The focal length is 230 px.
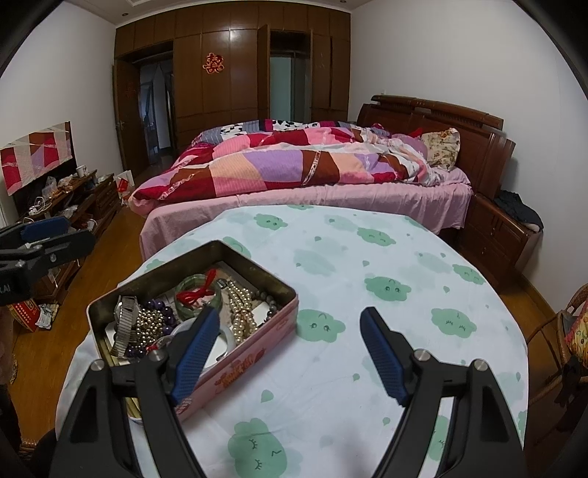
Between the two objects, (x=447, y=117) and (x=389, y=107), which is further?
(x=389, y=107)

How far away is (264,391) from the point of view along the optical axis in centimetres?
17.8

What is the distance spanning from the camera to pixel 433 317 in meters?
0.234

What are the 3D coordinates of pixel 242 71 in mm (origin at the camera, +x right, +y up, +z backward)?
(-613, 2503, -2357)

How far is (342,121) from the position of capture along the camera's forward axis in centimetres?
310.7

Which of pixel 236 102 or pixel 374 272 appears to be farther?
pixel 236 102

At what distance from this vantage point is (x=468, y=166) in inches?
45.71

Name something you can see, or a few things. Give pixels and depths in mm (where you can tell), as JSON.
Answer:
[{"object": "cluttered low cabinet", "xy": [74, 199]}, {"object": "wooden nightstand", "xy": [504, 228]}, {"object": "cushion", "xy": [573, 331]}, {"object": "tin", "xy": [254, 353], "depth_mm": 190}]

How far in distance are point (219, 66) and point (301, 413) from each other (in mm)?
3502

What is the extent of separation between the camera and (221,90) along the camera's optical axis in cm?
245.8

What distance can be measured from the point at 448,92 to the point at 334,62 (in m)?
2.001

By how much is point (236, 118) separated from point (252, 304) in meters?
3.258

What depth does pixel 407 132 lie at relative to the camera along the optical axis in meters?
1.697

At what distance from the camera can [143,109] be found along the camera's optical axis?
2932 millimetres

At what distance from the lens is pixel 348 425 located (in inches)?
5.81

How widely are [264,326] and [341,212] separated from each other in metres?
0.319

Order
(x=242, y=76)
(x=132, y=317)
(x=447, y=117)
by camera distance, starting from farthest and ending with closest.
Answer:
1. (x=242, y=76)
2. (x=447, y=117)
3. (x=132, y=317)

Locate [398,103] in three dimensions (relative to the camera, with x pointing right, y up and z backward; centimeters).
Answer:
(120.4, 159.8, -183.0)
